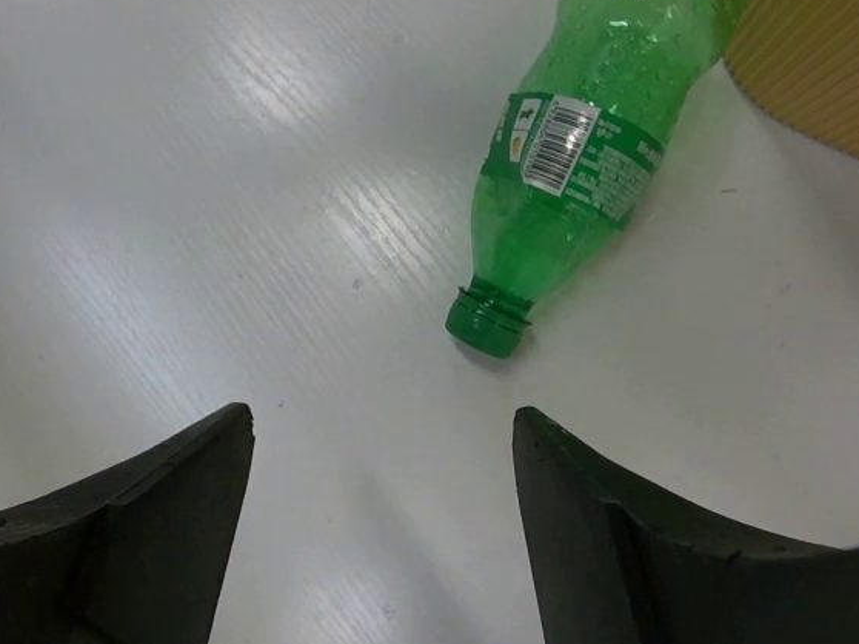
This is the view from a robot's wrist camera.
- Sideways move to line up with the green bottle, please. Write numbers in words.
- six centimetres right
- How far in front of the end effector tip, along its axis, is the green bottle? Write numbers in words.
- ten centimetres
